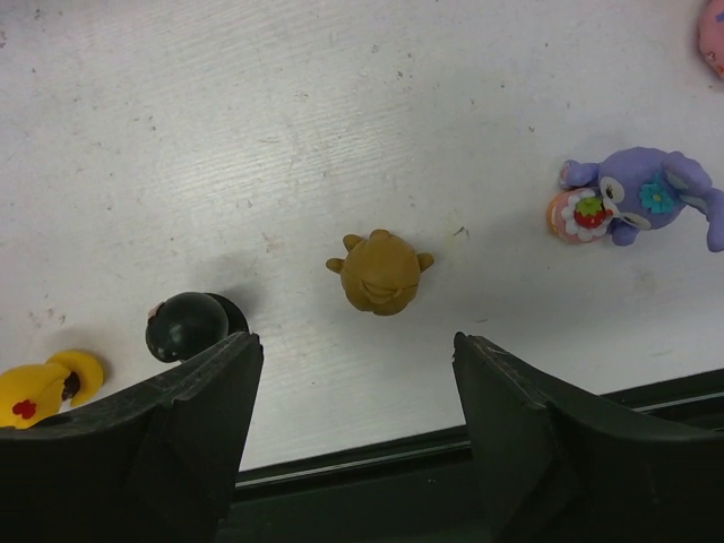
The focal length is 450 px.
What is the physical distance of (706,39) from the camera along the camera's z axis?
0.654 ft

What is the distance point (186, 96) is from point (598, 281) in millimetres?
238

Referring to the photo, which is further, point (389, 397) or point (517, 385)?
point (389, 397)

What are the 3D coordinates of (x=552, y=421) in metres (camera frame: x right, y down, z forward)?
(0.037, 0.029, 0.084)

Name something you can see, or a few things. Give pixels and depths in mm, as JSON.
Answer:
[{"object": "olive doll", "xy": [381, 273], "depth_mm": 188}]

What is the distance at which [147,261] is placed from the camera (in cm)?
24.7

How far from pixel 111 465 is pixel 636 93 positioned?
0.26m

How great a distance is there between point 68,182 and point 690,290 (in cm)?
33.9

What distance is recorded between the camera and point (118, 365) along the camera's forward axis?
257 mm

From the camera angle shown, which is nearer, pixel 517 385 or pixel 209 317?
pixel 517 385

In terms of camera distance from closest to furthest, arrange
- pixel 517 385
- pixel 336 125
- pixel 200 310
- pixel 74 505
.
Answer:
pixel 74 505, pixel 517 385, pixel 200 310, pixel 336 125

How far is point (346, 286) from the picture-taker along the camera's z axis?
0.20 meters

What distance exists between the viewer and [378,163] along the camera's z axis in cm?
23.1

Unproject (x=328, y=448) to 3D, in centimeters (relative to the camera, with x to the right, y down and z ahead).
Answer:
(-1.8, 10.3, 25.5)

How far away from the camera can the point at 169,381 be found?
100mm

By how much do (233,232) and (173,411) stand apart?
0.16m

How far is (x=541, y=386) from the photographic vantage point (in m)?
0.10

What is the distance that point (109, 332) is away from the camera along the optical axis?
0.834 feet
